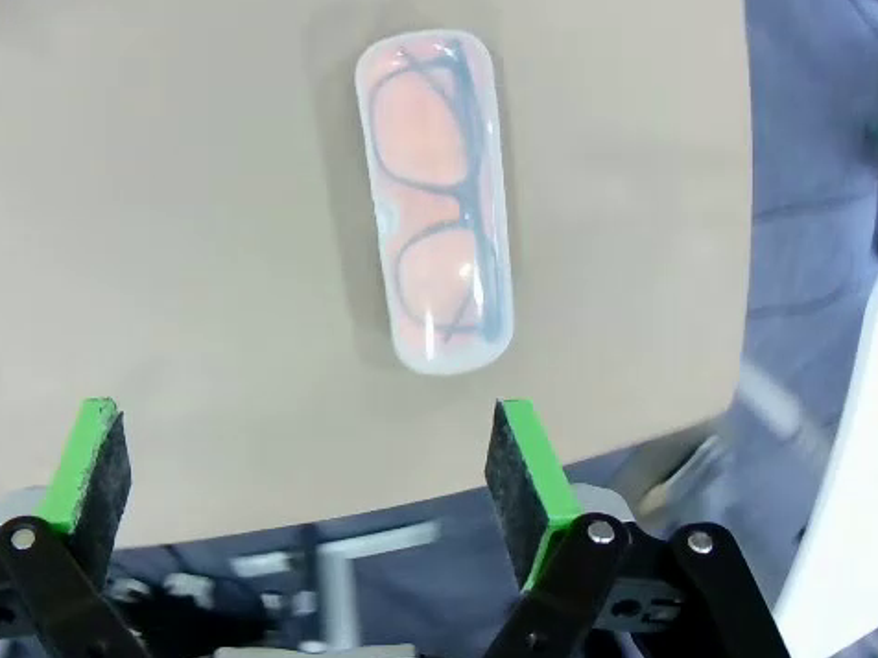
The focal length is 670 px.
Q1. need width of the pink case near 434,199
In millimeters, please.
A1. 65 mm

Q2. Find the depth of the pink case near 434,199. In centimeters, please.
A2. 31.9 cm

